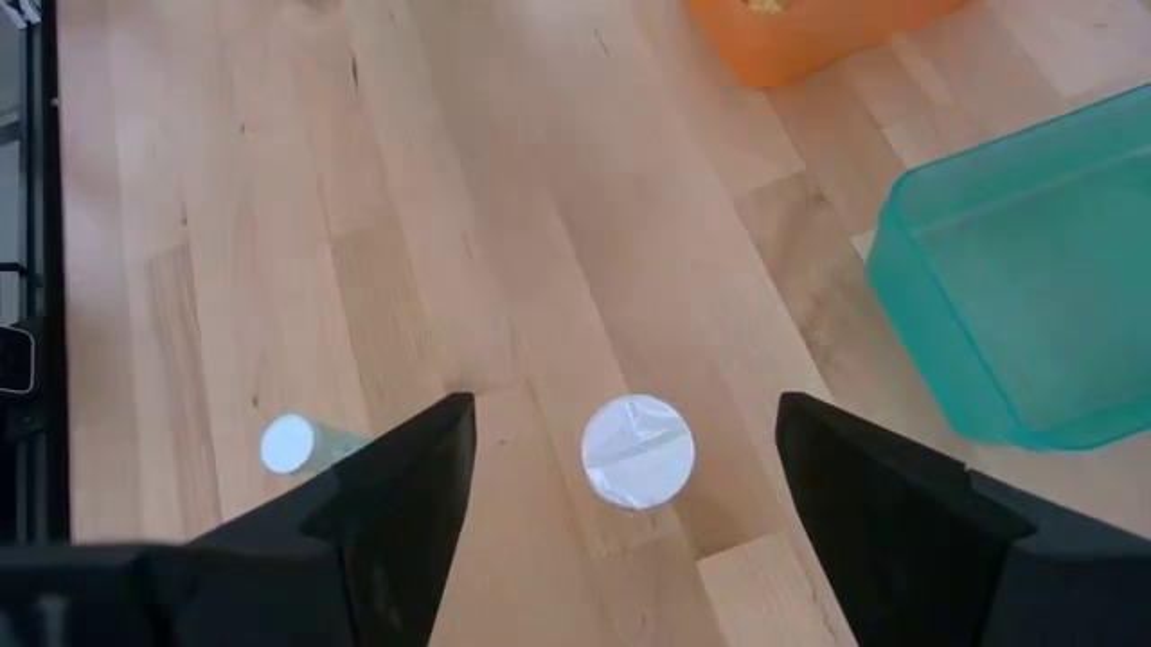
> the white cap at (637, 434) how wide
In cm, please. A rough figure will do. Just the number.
4
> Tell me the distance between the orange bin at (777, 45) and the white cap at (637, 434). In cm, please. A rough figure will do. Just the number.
23
